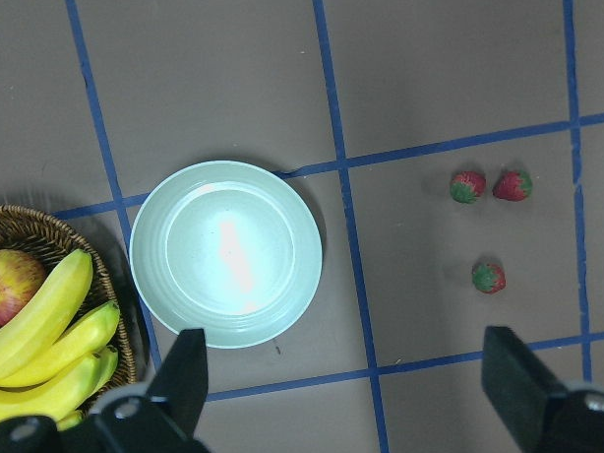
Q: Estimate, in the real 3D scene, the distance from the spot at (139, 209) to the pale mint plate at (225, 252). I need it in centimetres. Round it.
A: 10 cm
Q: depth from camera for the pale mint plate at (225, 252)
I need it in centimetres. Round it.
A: 49 cm
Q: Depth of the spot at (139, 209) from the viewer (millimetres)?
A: 487 mm
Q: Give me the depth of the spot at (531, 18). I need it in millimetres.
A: 441 mm
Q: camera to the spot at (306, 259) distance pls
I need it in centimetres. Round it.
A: 48 cm
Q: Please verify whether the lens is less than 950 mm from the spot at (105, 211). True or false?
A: true
